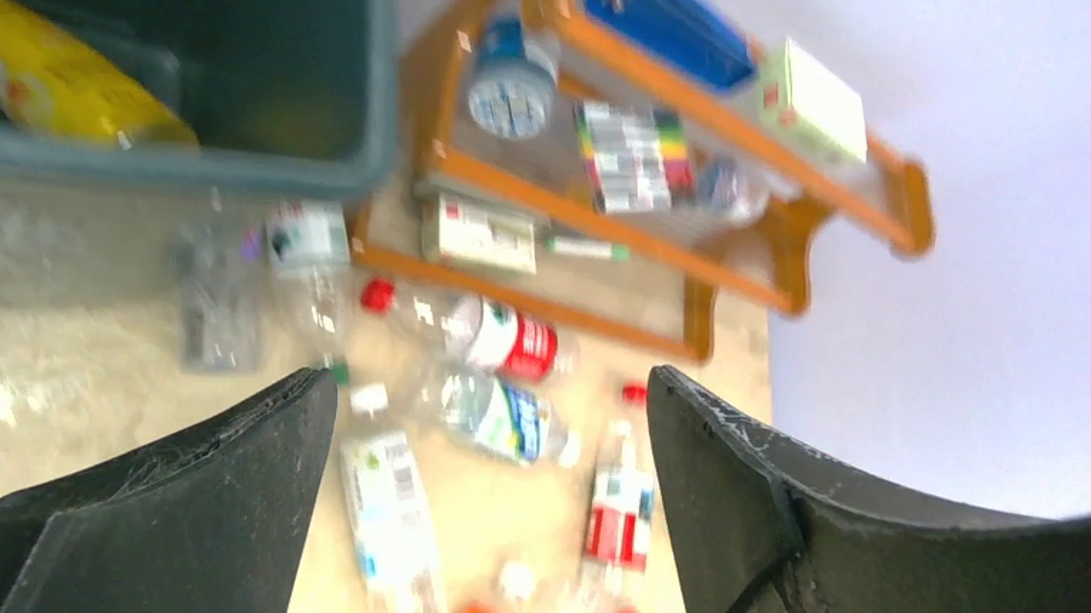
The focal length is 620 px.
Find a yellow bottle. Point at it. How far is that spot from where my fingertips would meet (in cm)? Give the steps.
Where the fingertips would meet: pixel (490, 376), depth ≈ 14.8 cm
Yellow bottle: pixel (55, 85), depth ≈ 35.4 cm
Forward = object depth - fingertip depth = 35.4 - 14.8 = 20.6 cm
Right of the fingertips ≈ -26.4 cm
Down from the fingertips ≈ -13.5 cm
Distance = √(forward² + right² + down²) = √(20.6² + (-26.4)² + (-13.5)²) = 36.1 cm
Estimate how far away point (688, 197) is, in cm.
61.2
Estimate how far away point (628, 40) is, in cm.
40.2
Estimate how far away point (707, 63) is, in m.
0.44
